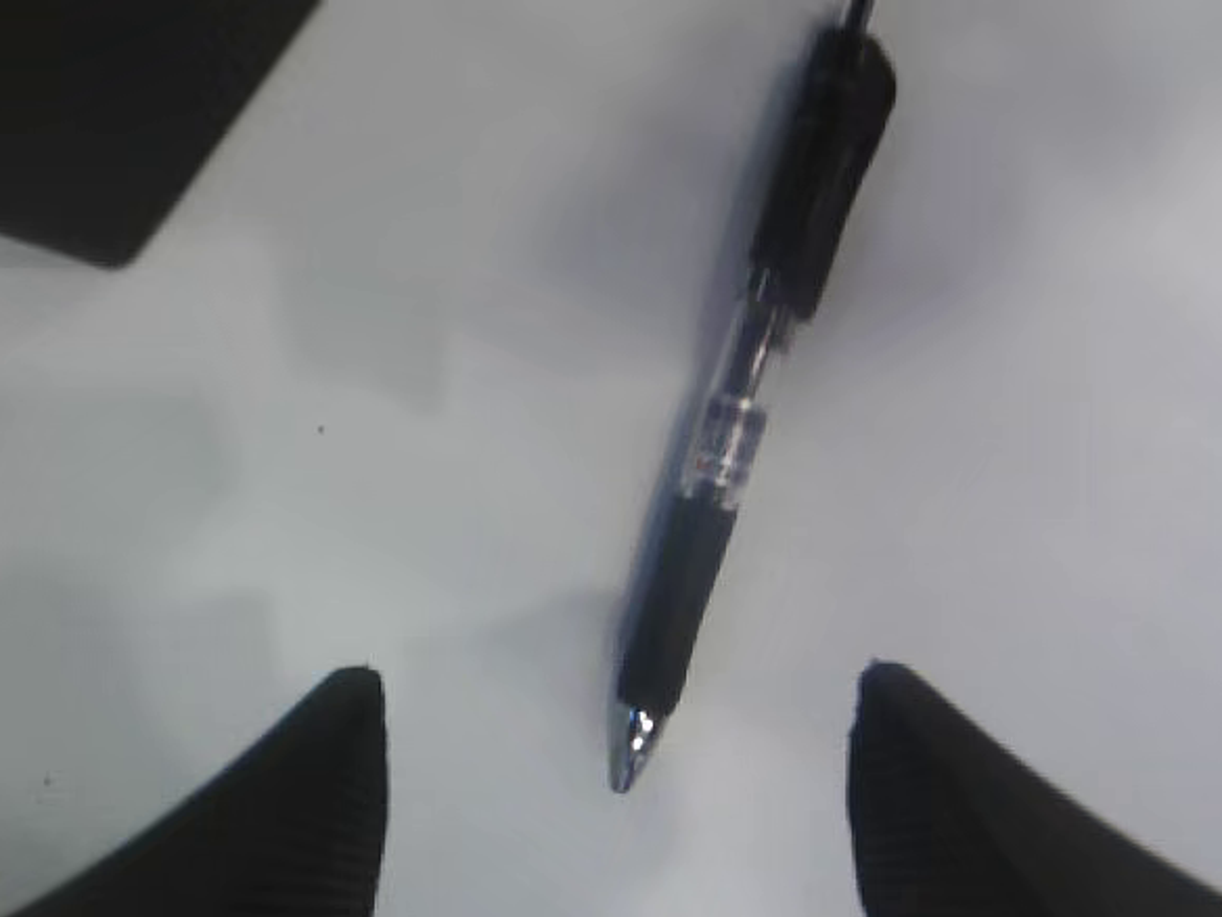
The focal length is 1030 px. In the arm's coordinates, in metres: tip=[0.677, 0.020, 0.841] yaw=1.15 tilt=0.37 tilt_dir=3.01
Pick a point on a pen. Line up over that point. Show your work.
Pen: at (844, 95)
Spot straight below the gripper: (648, 648)
Error right in the image ≈ 0.033 m
Error up in the image ≈ 0.093 m
Image right, in the arm's axes = (cos(yaw), sin(yaw)) = (cos(1.15), sin(1.15)) = (0.408, 0.913)
Image up, in the arm's axes = (-sin(yaw), cos(yaw)) = (-0.913, 0.408)
Move = error right * image right + error up * image up = 0.033 * (0.408, 0.913) + 0.093 * (-0.913, 0.408) = (-0.071, 0.068) m
New position = tip + move = (0.677, 0.020) + (-0.071, 0.068) = (0.606, 0.088) m
Distance to move = sqrt((-0.071)^2 + 0.068^2) = 0.098 m
Lined up before the move (within 0.02 m)? 0.098 >= 0.02, so no
